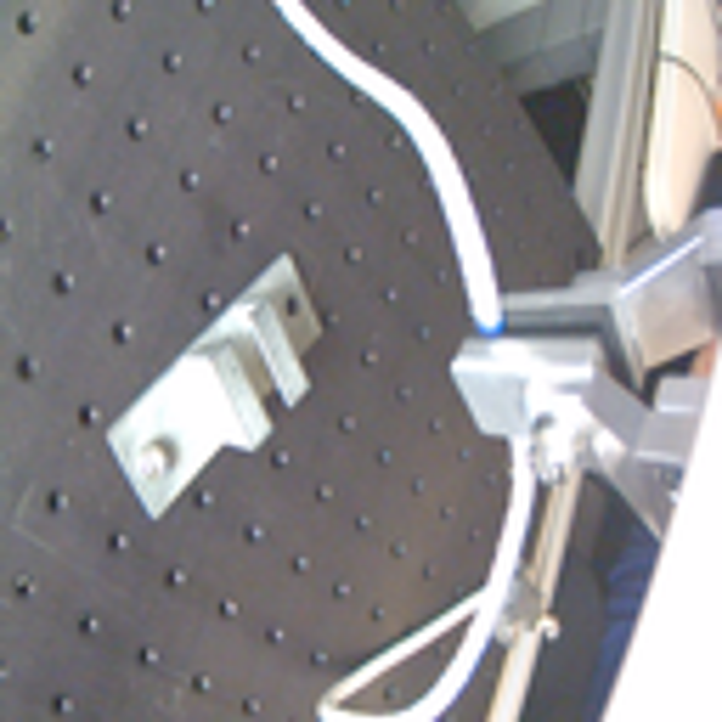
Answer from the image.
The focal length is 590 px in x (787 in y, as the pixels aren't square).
Query: Depth reading at the metal bracket fixture at 211,397, in inches? Digits only.
Result: 8.0
Query: Which is further off, the spot at 98,668 or the spot at 290,98?
Result: spot at 290,98
Query: Please report the distance between the lens and the spot at 160,431. Answer in inches. Digits only.
Result: 8.0
